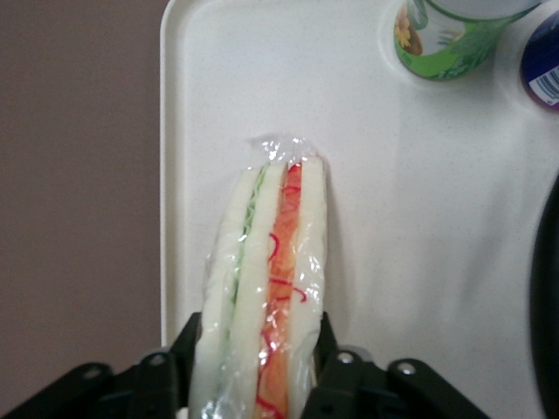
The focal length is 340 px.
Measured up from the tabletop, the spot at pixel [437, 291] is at 0.0 cm.
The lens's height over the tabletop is 19.5 cm.
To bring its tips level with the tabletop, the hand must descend 4.8 cm.
